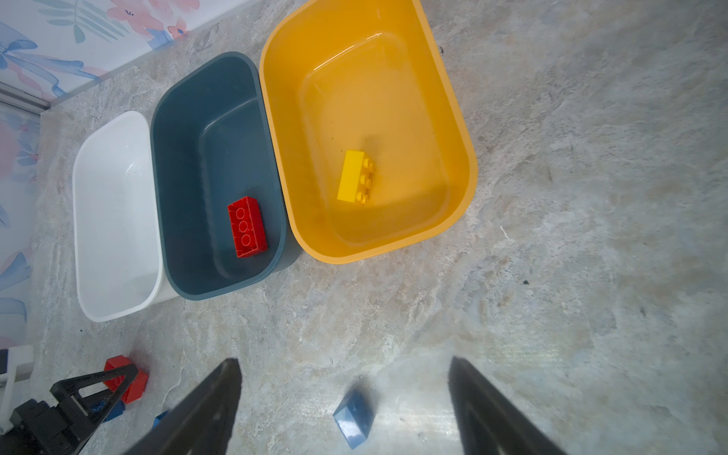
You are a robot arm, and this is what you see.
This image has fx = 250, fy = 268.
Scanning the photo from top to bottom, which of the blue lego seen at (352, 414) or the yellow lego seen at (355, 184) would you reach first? The yellow lego.
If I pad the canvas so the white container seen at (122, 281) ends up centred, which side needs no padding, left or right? Right.
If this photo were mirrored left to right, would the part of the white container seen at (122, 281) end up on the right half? Yes.
